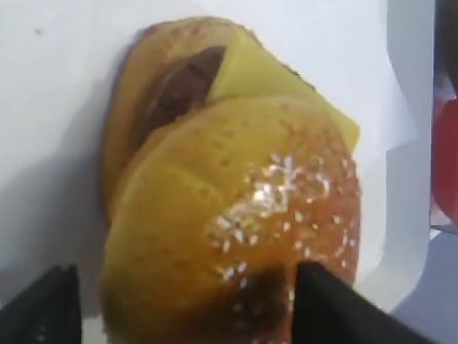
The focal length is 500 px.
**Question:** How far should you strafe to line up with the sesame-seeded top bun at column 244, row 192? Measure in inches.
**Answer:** right by 0.5

